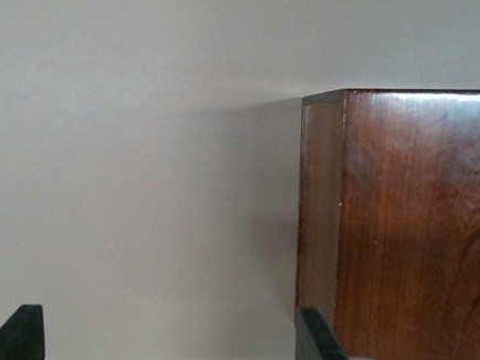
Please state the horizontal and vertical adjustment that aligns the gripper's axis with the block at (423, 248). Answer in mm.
right by 236 millimeters, down by 42 millimeters
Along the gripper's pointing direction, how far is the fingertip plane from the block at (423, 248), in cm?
26.1 centimeters
